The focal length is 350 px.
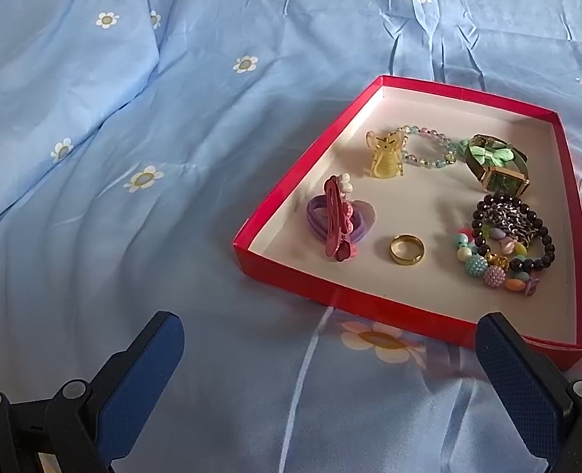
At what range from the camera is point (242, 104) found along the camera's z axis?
0.455m

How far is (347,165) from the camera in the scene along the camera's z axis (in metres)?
0.290

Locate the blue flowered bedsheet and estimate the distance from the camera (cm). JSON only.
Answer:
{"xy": [177, 70], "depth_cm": 61.8}

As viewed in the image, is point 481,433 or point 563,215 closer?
point 481,433

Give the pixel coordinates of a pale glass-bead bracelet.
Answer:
[427,153]

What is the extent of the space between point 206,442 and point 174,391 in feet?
0.117

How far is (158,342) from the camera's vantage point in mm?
93

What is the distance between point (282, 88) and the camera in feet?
1.577

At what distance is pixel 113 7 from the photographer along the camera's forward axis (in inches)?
22.13

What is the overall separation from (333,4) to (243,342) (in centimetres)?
56.2

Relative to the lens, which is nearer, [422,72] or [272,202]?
[272,202]

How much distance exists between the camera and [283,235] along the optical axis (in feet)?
0.795

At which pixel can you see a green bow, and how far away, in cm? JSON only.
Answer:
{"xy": [495, 153], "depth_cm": 25.4}

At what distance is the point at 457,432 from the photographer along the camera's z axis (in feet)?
0.406

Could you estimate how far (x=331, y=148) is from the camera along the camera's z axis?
0.963 ft

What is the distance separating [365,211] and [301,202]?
56 millimetres

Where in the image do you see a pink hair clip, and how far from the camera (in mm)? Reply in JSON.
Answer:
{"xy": [336, 220], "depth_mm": 222}

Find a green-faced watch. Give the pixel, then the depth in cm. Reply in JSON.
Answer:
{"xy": [507, 178], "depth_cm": 22.6}

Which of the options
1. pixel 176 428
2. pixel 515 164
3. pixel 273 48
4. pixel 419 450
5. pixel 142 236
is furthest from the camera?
pixel 273 48

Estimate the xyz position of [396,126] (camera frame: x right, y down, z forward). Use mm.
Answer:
(105, -111, 327)

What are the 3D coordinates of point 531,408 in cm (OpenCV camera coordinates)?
(5.7, 4.4, 6.2)

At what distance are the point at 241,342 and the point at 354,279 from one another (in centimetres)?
7.8

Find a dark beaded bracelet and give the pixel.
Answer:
(543,239)
